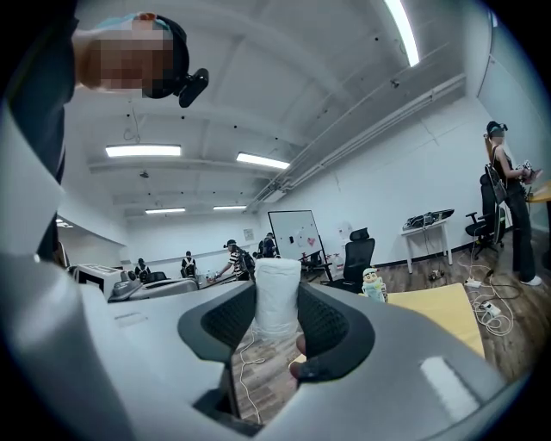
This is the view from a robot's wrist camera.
| nearer to lens (the figurine at pixel <373, 283> / the spot at <309, 218>) | the figurine at pixel <373, 283> |
| depth of the spot at <368, 221> | 2.52 m |
| deeper object, the spot at <219, 230> vs the spot at <243, 147> | the spot at <219, 230> |
